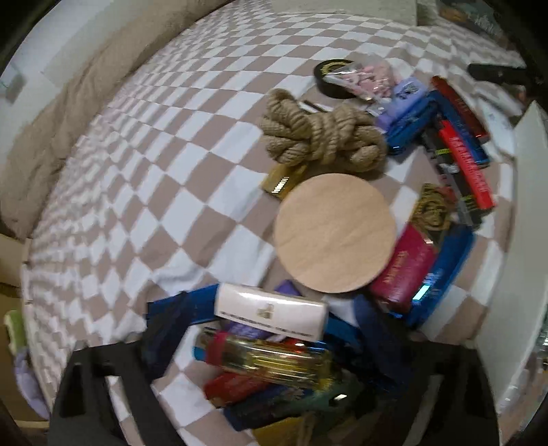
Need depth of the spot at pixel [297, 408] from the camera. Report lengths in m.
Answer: 0.085 metres, roughly.
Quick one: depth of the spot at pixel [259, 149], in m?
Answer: Estimated at 0.156 metres.
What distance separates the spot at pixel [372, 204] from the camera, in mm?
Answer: 104 millimetres or so.
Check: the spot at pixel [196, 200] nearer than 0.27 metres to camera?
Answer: Yes.
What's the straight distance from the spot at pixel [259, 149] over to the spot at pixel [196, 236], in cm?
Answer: About 8.4 centimetres, straight-line.
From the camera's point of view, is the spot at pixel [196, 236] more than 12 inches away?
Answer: No.
